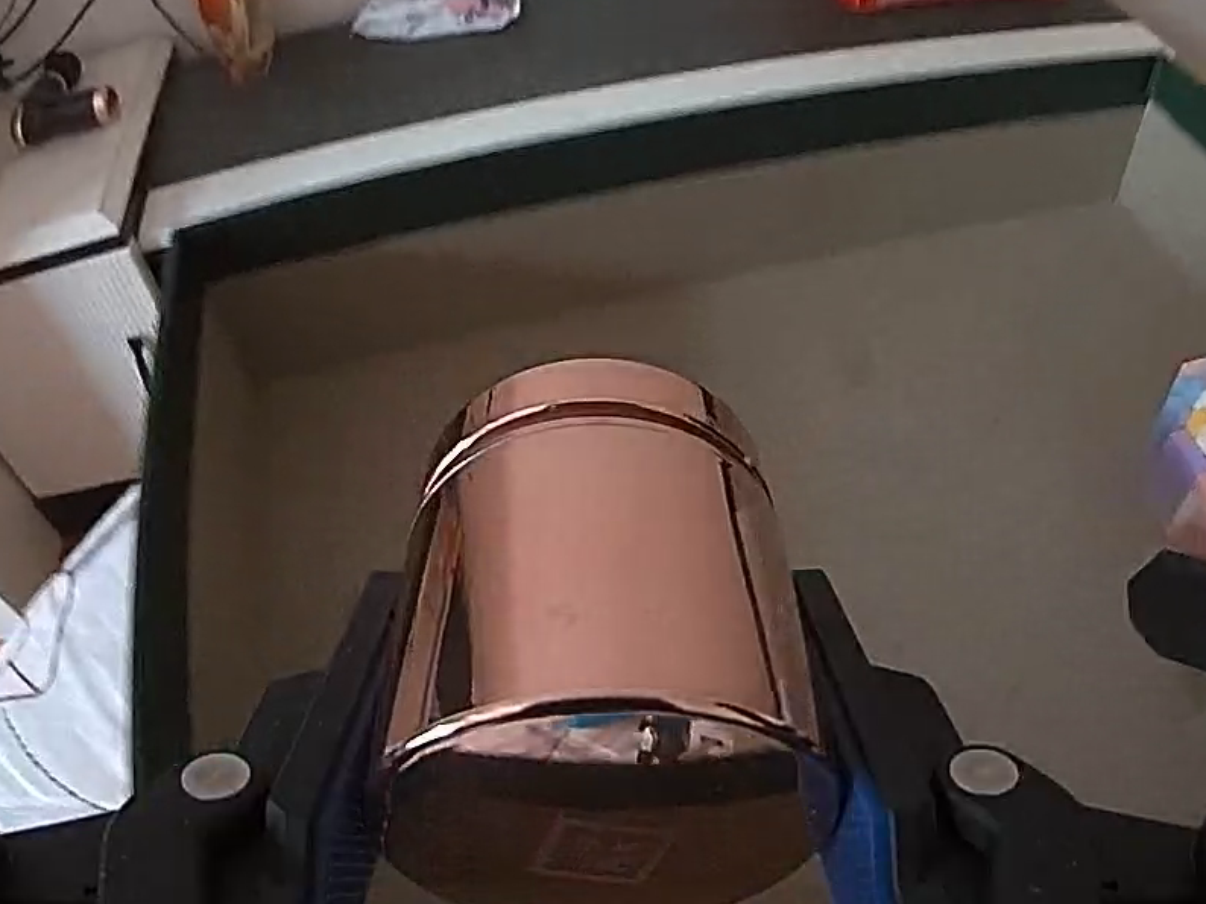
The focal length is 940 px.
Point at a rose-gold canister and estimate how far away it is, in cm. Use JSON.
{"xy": [602, 647], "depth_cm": 8.0}
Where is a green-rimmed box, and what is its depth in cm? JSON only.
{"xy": [161, 508], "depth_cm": 15.8}
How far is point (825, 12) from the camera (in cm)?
100.8
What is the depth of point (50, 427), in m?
0.945
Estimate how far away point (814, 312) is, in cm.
24.4
